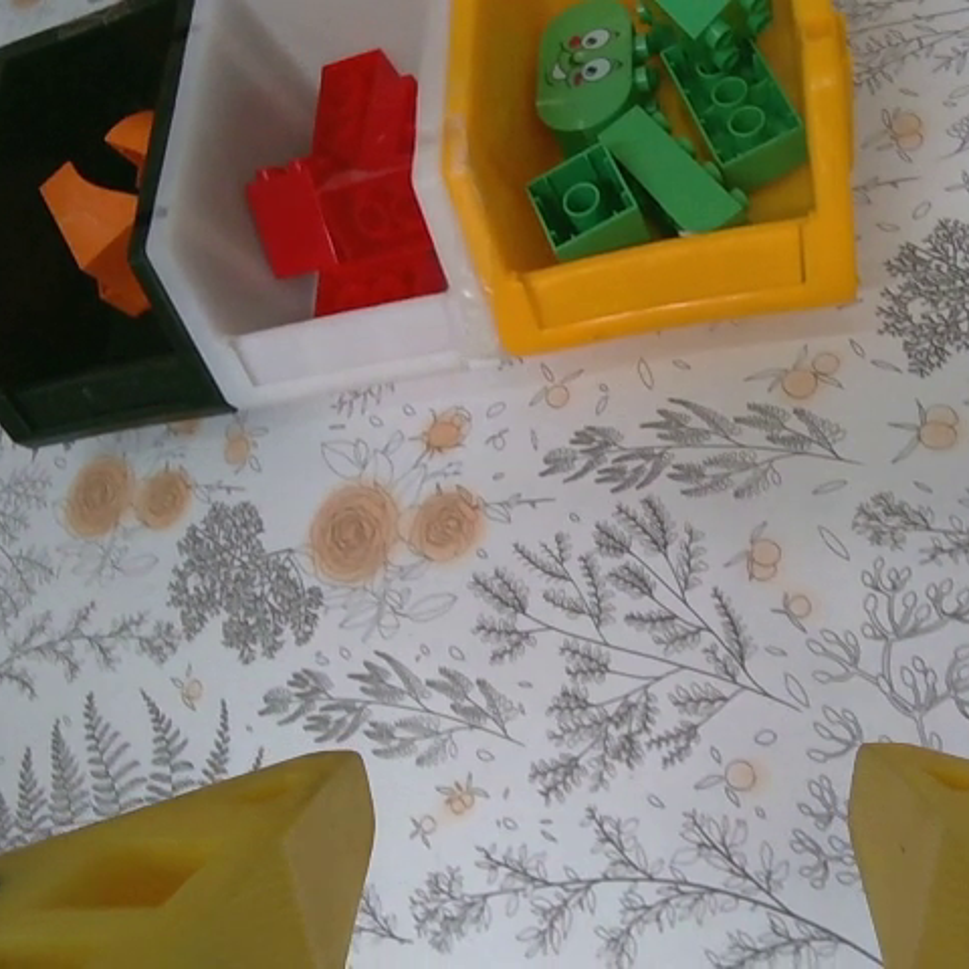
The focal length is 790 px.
To get the yellow container at pixel (790, 261) more centred, should the arm rotate the camera a bit left?
no

If you swept your gaze across the photo from one side edge to the other, which edge, right or left, should you start from to reach the yellow container at pixel (790, 261) as late as possible?
left

